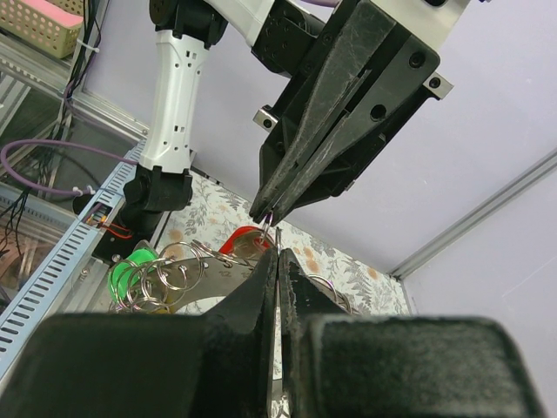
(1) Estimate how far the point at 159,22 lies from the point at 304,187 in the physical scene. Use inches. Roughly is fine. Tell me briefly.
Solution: Just about 16 in.
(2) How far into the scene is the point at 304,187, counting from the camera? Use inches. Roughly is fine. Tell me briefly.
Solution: That's 7 in.
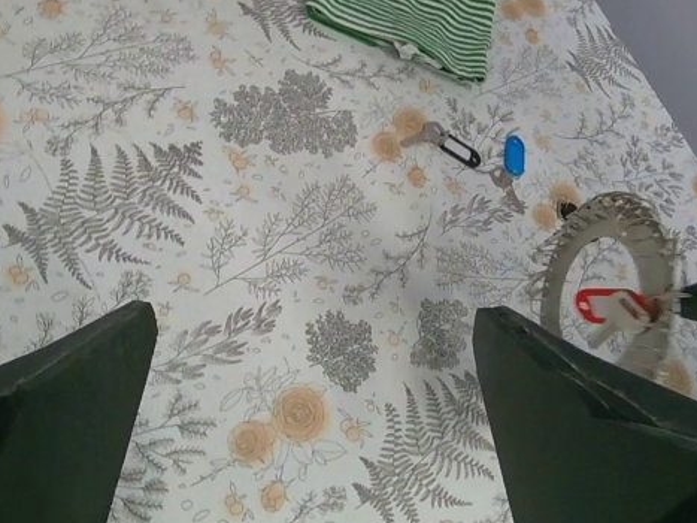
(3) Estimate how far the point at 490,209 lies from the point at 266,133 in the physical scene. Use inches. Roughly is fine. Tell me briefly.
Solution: Just about 9 in.
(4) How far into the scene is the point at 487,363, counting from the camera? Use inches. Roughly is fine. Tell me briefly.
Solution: That's 6 in.
